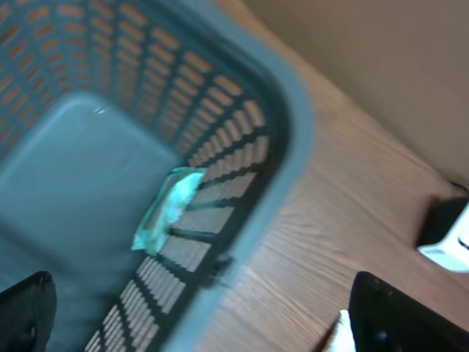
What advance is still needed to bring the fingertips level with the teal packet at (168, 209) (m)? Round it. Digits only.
0.27
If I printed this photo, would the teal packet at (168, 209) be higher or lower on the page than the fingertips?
higher
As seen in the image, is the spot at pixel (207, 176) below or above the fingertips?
above
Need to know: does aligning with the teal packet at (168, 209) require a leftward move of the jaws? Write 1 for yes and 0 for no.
1
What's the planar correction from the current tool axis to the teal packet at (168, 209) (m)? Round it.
0.04 left; 0.14 down
